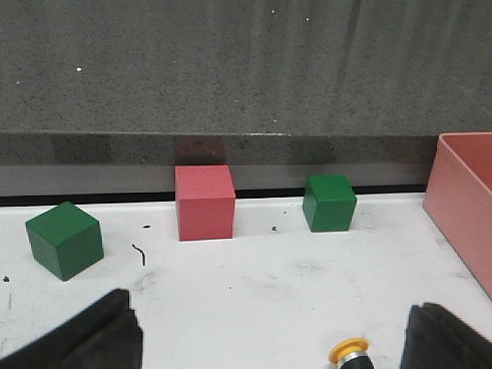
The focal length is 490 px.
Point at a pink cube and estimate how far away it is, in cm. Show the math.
Position in the image: (204, 190)
Edge pixels: (204, 165), (207, 238)
Size in the image = sqrt((207 - 204)^2 + (238 - 165)^2) = 73 px
Real size: about 8.2 cm
Distance from the camera = focal length * real size / size in the image = 490 * 8.2 / 73 = 55.0 cm
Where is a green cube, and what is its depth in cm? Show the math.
Position in the image: (64, 235)
Edge pixels: (34, 257), (98, 224)
Size in the image = sqrt((98 - 34)^2 + (257 - 224)^2) = 72 px
Real size: about 7.3 cm
Distance from the camera = focal length * real size / size in the image = 490 * 7.3 / 72 = 49.7 cm
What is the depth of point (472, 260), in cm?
55.9
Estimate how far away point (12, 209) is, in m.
0.551
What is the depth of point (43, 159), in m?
0.528
